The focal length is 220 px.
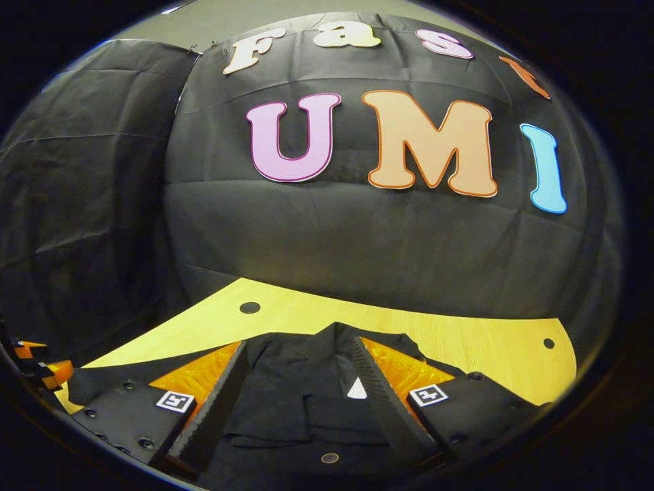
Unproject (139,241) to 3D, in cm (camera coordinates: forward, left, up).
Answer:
(64.1, 71.2, 4.0)

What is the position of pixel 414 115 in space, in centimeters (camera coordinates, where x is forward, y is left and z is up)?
(45.2, -23.5, 37.7)

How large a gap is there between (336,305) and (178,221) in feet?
2.273

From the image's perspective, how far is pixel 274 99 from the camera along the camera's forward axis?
1.772 ft

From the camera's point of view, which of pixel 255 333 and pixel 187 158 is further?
pixel 187 158

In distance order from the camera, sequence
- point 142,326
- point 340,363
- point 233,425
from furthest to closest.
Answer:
1. point 142,326
2. point 340,363
3. point 233,425

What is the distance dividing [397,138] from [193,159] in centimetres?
67.4

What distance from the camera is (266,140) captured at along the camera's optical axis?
58.2cm

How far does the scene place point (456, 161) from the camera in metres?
0.457

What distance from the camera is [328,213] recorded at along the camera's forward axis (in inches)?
23.36

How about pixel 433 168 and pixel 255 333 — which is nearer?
pixel 255 333

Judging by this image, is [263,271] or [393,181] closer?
[393,181]

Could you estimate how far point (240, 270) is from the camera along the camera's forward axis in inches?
28.23

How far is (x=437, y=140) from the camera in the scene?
1.492ft

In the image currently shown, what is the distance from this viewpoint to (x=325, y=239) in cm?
61.4

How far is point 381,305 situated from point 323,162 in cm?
47.2

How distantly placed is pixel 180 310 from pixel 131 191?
65.5 centimetres

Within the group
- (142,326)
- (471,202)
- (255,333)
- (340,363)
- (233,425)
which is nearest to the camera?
(233,425)

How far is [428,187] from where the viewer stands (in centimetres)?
50.2

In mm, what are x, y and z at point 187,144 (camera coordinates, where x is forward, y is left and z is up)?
(647, 501, 456)

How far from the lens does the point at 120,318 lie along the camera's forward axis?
545mm

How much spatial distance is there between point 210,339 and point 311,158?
0.558 meters

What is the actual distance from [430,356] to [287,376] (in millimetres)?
282
